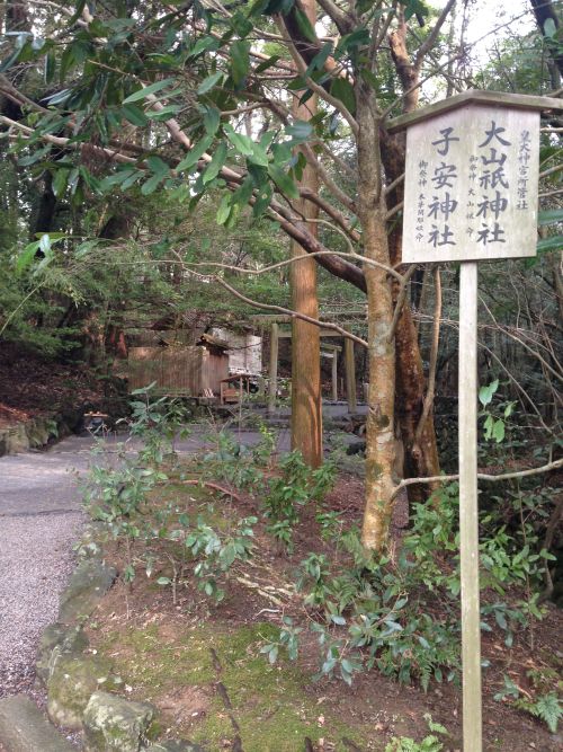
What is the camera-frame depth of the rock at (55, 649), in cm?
302.3
